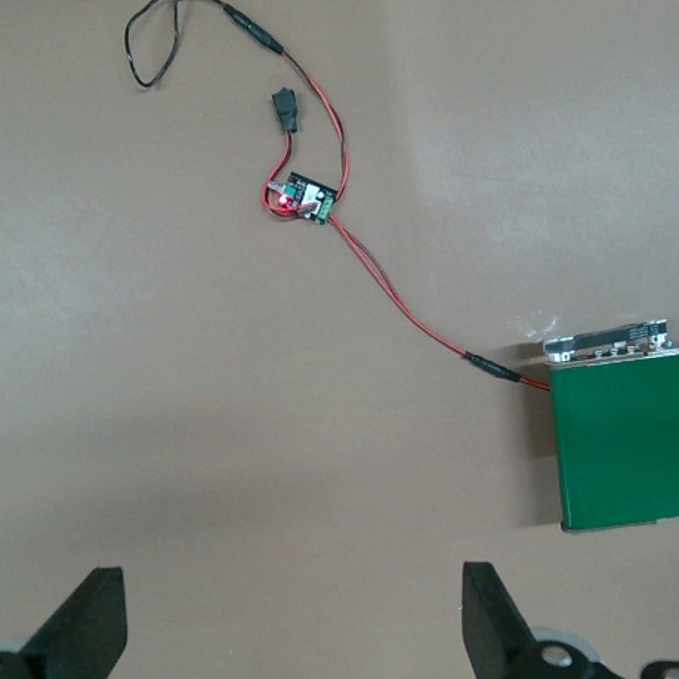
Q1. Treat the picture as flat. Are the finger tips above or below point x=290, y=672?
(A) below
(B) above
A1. (B)

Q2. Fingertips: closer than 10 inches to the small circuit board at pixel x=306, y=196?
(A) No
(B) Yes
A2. (A)

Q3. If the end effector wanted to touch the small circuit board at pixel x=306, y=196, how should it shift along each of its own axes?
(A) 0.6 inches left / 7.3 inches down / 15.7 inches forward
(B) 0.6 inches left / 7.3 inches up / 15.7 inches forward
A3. (B)

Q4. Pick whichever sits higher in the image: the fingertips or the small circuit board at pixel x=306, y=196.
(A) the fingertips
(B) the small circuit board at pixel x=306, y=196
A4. (B)

